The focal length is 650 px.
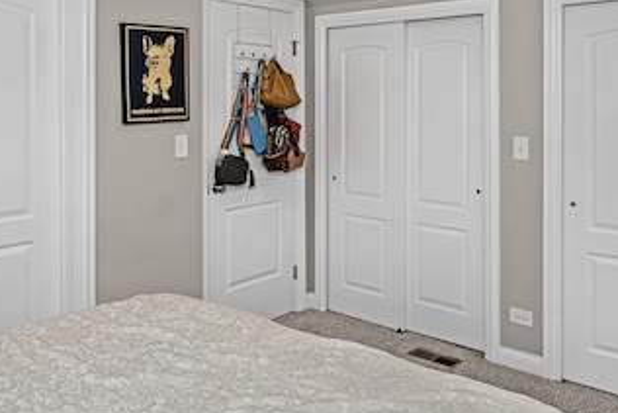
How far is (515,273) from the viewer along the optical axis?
12.2 ft

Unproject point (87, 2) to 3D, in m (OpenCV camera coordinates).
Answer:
(-1.07, -0.98, 3.06)

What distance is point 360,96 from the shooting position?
4.28 m

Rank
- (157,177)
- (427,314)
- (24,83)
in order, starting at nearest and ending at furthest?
(24,83) → (157,177) → (427,314)

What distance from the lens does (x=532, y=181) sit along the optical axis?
3562 millimetres

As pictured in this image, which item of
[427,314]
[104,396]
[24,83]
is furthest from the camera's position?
[427,314]

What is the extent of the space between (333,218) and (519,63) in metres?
1.67

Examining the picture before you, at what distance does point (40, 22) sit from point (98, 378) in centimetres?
188

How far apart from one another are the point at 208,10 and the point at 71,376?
2.44m

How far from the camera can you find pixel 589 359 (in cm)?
352

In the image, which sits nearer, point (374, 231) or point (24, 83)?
point (24, 83)

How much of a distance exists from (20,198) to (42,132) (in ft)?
1.08

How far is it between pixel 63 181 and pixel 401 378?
2.00m

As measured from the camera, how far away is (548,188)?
3485 millimetres

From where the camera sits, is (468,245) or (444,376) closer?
(444,376)

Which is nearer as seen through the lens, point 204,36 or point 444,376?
point 444,376

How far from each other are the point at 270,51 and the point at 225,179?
0.95 meters

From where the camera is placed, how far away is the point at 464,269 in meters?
3.99

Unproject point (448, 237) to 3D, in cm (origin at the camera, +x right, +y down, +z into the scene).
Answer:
(85, 18, 403)

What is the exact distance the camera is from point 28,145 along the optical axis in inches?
120

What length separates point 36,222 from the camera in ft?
10.3

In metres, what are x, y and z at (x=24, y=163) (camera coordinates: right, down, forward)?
(-1.33, -0.21, 3.04)

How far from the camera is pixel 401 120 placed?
13.5ft
